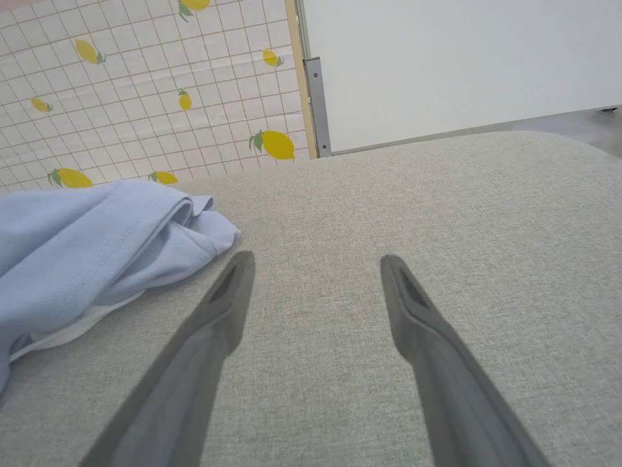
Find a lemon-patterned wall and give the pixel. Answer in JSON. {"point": [85, 97]}
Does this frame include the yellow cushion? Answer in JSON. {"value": false}
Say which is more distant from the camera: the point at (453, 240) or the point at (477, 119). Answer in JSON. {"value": "point at (477, 119)"}
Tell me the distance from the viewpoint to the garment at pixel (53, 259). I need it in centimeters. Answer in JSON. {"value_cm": 18.4}
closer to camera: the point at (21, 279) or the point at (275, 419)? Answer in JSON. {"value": "point at (275, 419)"}
